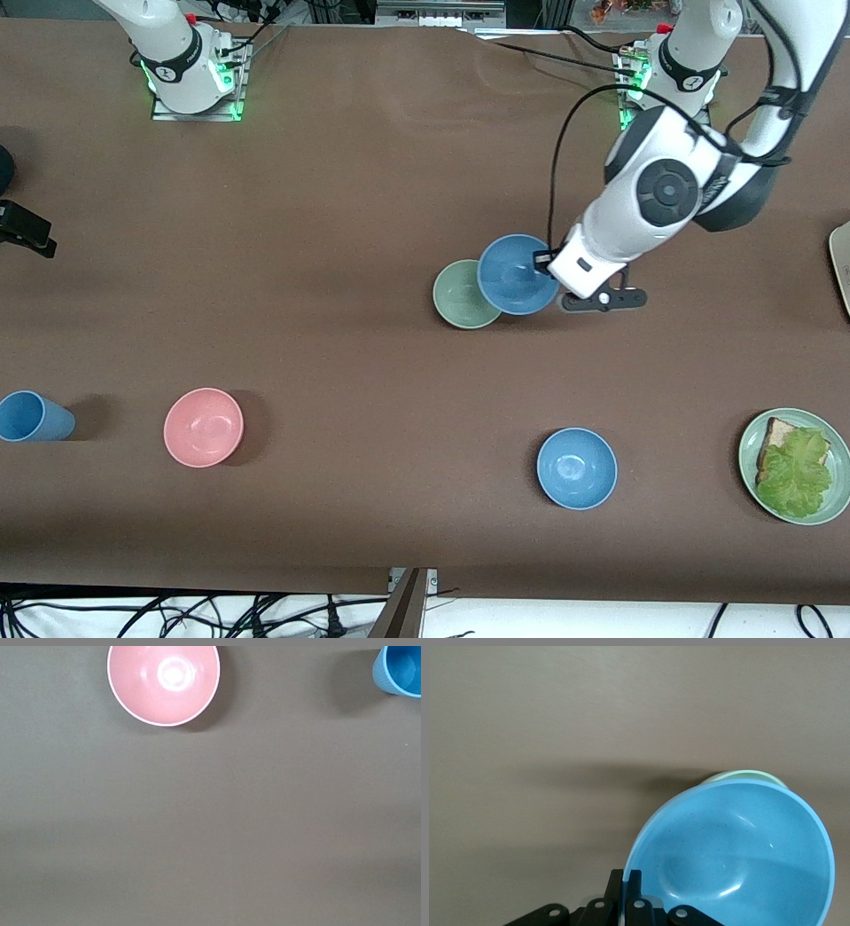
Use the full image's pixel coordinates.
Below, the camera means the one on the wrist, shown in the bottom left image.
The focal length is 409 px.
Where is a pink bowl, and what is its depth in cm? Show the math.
Location: (162, 667)
Edges: (108, 667), (219, 667)
Apparent span = 219 - 108 = 111 px
True span ≈ 13.4 cm
Distance from the camera = focal length × true span / apparent span = 409 × 13.4 / 111 = 49.4 cm
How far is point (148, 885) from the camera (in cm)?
58.3
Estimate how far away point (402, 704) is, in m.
0.53
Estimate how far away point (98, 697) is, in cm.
54.6
